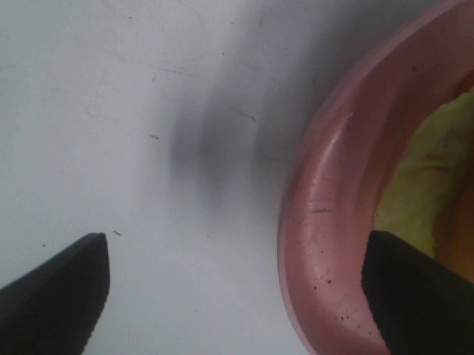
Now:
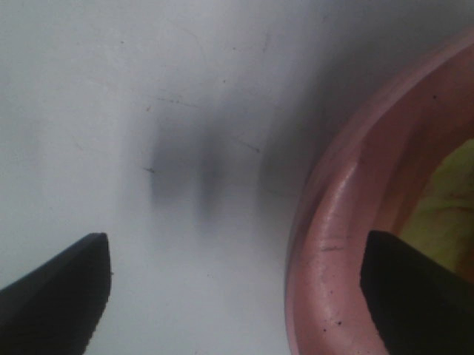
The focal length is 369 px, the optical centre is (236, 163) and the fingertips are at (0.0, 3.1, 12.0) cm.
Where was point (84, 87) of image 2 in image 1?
[96, 59]
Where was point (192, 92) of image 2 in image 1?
[193, 64]
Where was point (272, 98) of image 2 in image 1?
[266, 70]
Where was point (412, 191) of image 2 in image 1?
[394, 154]
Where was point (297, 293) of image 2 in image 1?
[290, 252]
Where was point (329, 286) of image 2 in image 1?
[319, 246]
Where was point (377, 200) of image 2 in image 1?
[363, 163]
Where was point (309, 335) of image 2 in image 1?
[301, 293]
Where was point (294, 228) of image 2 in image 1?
[284, 192]
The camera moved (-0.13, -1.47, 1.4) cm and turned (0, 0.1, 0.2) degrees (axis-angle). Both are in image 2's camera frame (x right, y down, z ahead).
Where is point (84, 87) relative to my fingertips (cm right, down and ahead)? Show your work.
In image 1: (96, 59)
Lens distortion: small
With the camera's turn undone = (96, 59) rotated by (0, -0.1, -0.2) degrees = (95, 59)
Disparity in y = 59 - 87 = -28 px
Pixels from centre = 59 - 163 = -104 px
Depth = (focal length * move down - pixels from centre * move ahead) / disparity = (369 * (-1.47) - (-104) * 1.4) / (-28) = (-542.43 - (-145.6)) / (-28) = -396.83 / (-28) = 14.2 cm
Right of the camera = (x - centre x) * depth / focal length = (84 - 236) * 14.2 / 369 = -5.8 cm
Down from the camera = (y - centre y) * depth / focal length = (87 - 163) * 14.2 / 369 = -2.9 cm
Offset = (right, down, depth) - fingertips = (-5.8, -2.9, 14.2) - (0.0, 3.1, 12.0) = (-5.8, -6.0, 2.2) cm
Between the fingers? no
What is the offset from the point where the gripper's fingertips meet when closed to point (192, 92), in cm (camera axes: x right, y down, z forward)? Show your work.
In image 1: (193, 64)
Lens distortion: small
With the camera's turn undone = (193, 64) rotated by (0, -0.1, -0.2) degrees = (192, 64)
Disparity in y = 64 - 92 = -28 px
Pixels from centre = 64 - 163 = -99 px
Depth = (focal length * move down - pixels from centre * move ahead) / disparity = (369 * (-1.47) - (-99) * 1.4) / (-28) = (-542.43 - (-138.6)) / (-28) = -403.83 / (-28) = 14.4 cm
Right of the camera = (x - centre x) * depth / focal length = (192 - 236) * 14.4 / 369 = -1.7 cm
Down from the camera = (y - centre y) * depth / focal length = (92 - 163) * 14.4 / 369 = -2.8 cm
Offset = (right, down, depth) - fingertips = (-1.7, -2.8, 14.4) - (0.0, 3.1, 12.0) = (-1.7, -5.9, 2.4) cm
Between the fingers? no
